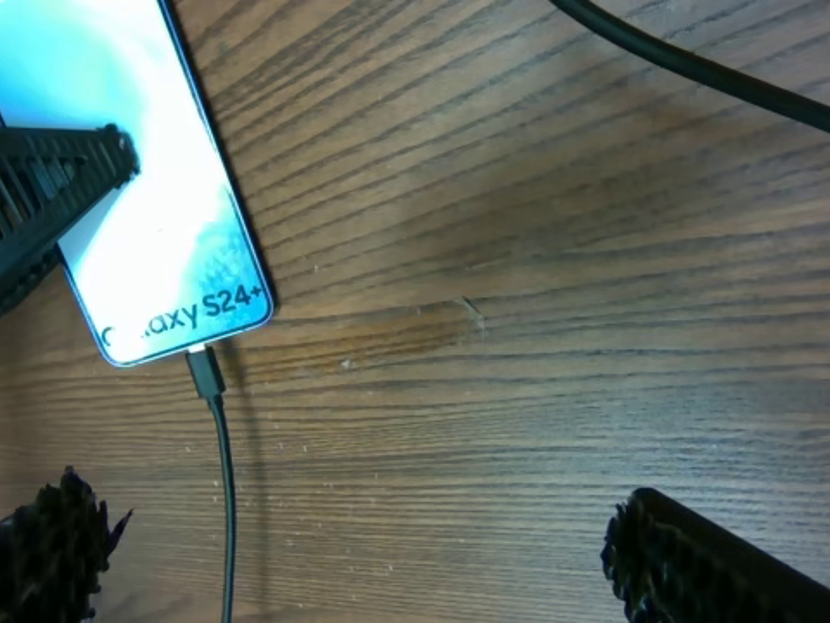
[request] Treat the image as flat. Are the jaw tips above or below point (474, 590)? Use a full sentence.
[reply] In the image, the jaw tips are above point (474, 590).
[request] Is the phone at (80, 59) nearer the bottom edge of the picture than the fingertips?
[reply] No.
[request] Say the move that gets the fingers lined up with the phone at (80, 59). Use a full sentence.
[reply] Move the gripper 11.5 cm to the left and 7.0 cm up.
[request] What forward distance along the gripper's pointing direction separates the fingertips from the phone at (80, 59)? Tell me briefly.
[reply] About 16.5 cm.
